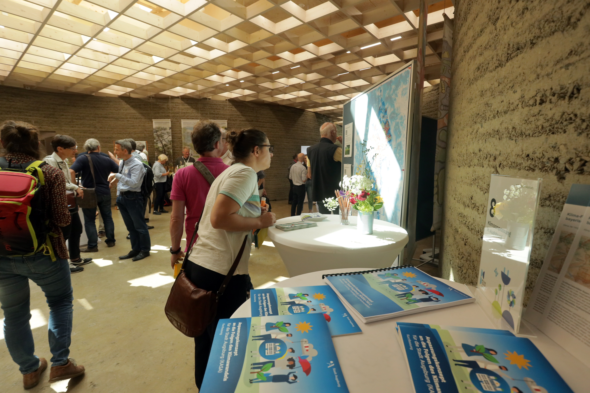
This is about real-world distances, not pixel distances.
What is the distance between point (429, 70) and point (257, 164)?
20.2ft

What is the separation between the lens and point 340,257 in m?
1.57

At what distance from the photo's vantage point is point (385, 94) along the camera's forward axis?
2.66 meters

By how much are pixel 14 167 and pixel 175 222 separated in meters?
0.89

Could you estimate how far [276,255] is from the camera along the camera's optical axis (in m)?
4.31

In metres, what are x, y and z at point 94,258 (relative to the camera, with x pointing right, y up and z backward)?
(-2.91, -0.90, -4.19)

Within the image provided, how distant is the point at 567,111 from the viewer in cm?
69

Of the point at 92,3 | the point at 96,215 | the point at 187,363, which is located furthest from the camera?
the point at 96,215

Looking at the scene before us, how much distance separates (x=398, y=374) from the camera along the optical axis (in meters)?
0.53

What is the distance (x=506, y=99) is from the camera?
0.94 meters

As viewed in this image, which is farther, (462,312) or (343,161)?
(343,161)

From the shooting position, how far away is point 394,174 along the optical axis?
8.20ft

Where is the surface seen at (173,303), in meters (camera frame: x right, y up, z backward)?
(-0.60, -0.53, -1.43)

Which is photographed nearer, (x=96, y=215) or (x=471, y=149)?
(x=471, y=149)

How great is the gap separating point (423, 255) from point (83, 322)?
4198mm

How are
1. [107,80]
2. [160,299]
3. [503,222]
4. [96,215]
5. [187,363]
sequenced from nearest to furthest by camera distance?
[503,222] < [187,363] < [160,299] < [96,215] < [107,80]

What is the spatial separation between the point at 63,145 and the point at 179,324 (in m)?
3.26

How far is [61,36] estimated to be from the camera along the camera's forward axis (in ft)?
15.5

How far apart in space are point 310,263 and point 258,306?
906 mm

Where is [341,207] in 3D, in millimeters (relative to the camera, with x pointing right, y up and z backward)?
(342, -78, -2096)

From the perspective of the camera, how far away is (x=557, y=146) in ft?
2.35

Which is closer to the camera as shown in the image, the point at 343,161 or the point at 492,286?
the point at 492,286

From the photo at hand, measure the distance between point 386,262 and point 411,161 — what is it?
1.03 m
